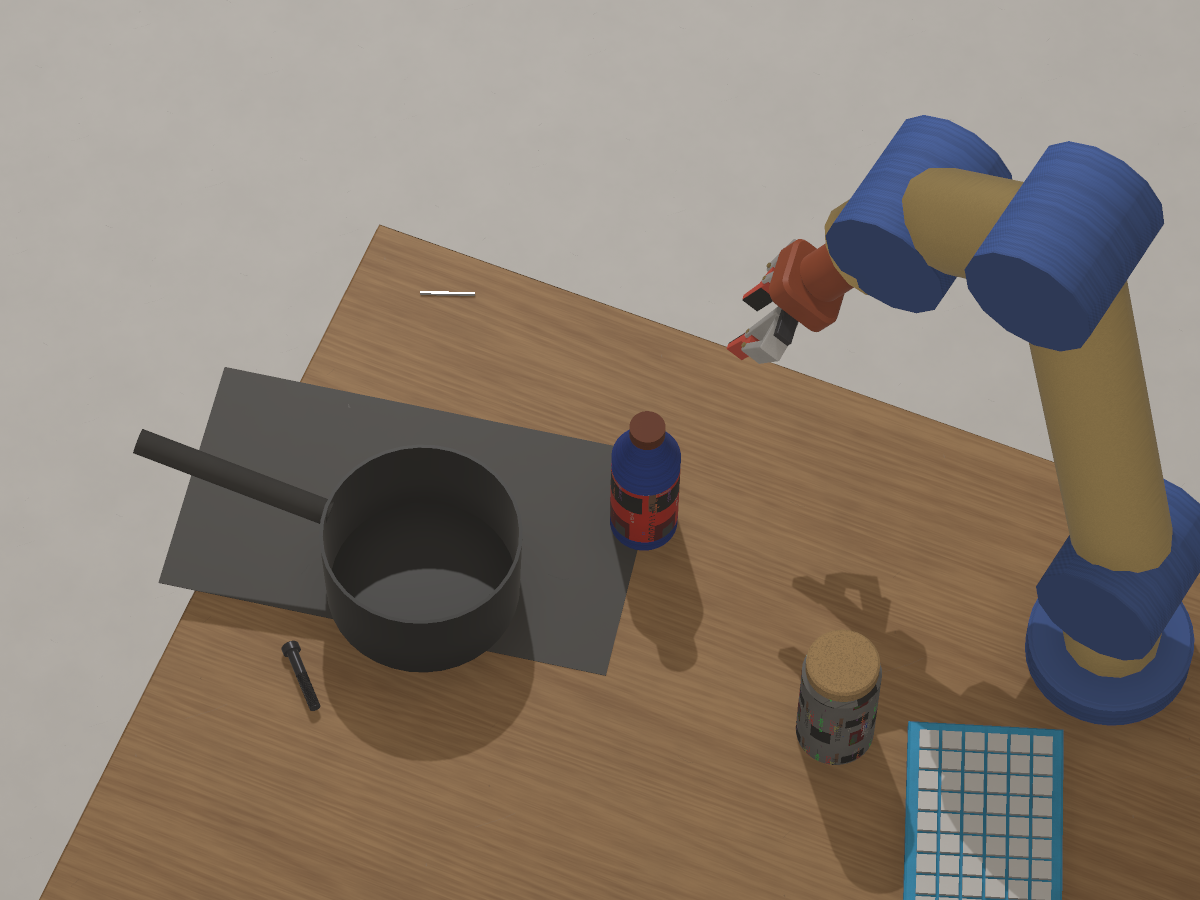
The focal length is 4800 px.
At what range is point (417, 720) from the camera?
158.65 inches

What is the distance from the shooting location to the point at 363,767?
157.78 inches

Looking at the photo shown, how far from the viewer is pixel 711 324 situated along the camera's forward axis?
5023mm

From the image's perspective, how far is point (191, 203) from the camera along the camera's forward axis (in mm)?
5088

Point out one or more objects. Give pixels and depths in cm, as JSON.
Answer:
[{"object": "pot", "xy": [398, 547], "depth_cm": 410.5}, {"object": "bottle", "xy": [645, 484], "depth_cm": 401.0}]

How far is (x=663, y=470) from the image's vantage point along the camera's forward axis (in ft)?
13.147

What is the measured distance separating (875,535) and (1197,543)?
12.97 inches

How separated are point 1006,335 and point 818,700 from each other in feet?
3.857

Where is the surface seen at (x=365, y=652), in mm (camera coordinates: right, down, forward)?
(-198, 171, 4051)

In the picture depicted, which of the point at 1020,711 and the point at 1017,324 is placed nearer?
the point at 1017,324

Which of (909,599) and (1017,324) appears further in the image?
(909,599)

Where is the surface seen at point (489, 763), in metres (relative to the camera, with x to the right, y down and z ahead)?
(-0.092, 0.262, 4.011)

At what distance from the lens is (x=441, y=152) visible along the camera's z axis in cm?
512.3

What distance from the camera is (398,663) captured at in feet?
13.257

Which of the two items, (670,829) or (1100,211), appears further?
(670,829)

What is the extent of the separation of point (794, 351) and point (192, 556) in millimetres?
1078

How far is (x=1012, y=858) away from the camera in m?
3.959

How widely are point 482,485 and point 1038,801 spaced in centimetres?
53.9
